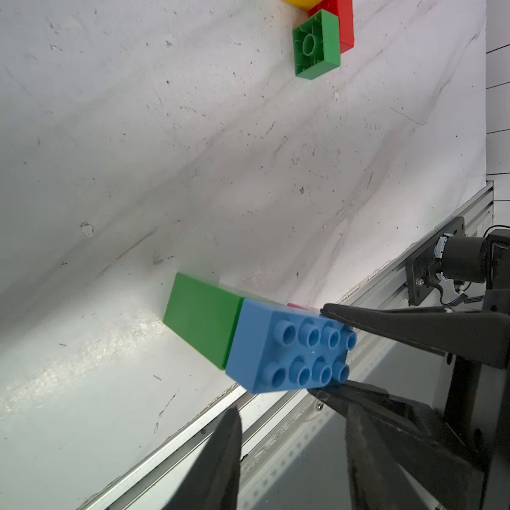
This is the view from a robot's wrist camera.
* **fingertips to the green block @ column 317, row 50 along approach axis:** 20.0 cm
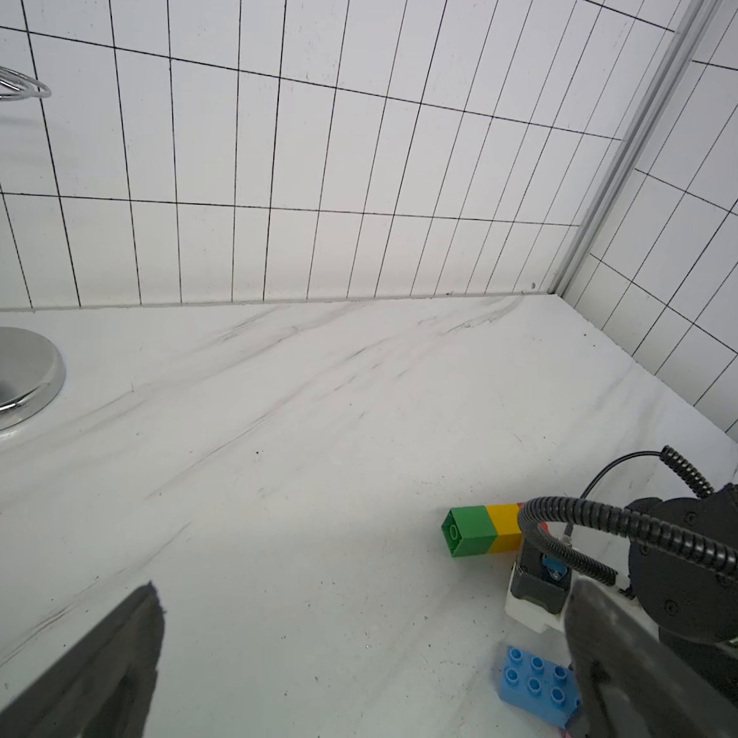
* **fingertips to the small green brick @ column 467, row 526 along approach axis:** 23.4 cm
